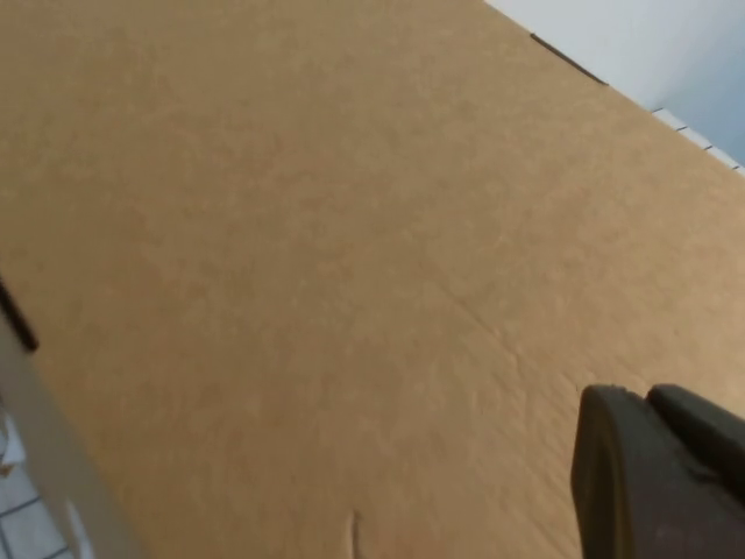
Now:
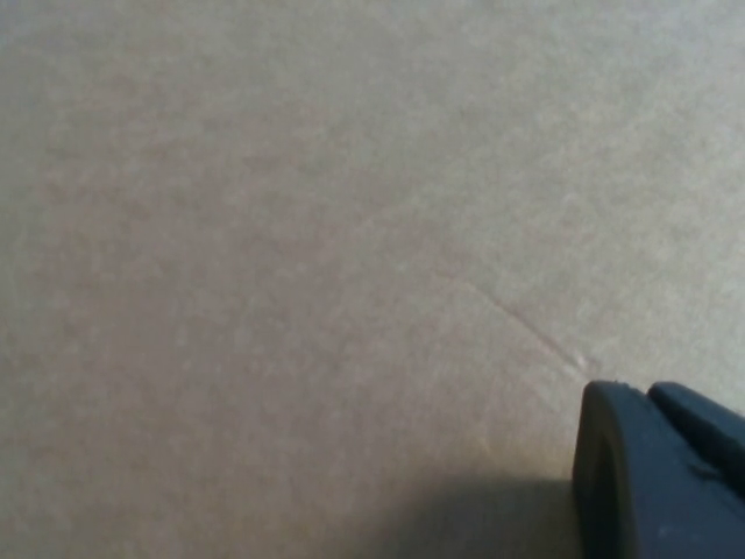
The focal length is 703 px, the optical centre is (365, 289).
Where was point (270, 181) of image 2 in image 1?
[311, 231]
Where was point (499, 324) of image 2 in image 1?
[452, 328]
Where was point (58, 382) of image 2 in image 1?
[182, 341]
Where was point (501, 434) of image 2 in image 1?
[446, 391]
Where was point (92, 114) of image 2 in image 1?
[198, 182]
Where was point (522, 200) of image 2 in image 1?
[474, 254]
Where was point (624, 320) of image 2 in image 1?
[532, 332]
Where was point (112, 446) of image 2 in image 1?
[214, 379]
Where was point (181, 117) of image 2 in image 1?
[254, 186]
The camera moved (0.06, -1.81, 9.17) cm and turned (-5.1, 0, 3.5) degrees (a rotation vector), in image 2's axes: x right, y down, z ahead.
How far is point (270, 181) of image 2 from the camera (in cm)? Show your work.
Match in image 1: (311, 231)
Lens distortion: small
With the camera's turn undone = (311, 231) rotated by (5.1, 0, -3.5) degrees = (305, 171)
Disparity in x = 305 - 270 = 35 px
Pixels from centre = 305 - 365 = -60 px
Depth = (focal length * move right - pixels from centre * move ahead) / disparity = (703 * 0.06 - (-60) * 9.17) / 35 = (42.18 - (-550.2)) / 35 = 592.38 / 35 = 16.9 cm
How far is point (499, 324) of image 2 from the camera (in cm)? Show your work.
Match in image 1: (452, 328)
Lens distortion: small
With the camera's turn undone = (452, 328) rotated by (5.1, 0, -3.5) degrees = (452, 260)
Disparity in y = 260 - 324 = -64 px
Pixels from centre = 260 - 289 = -29 px
Depth = (focal length * move down - pixels from centre * move ahead) / disparity = (703 * (-1.81) - (-29) * 9.17) / (-64) = (-1272.43 - (-265.93)) / (-64) = -1006.5 / (-64) = 15.7 cm
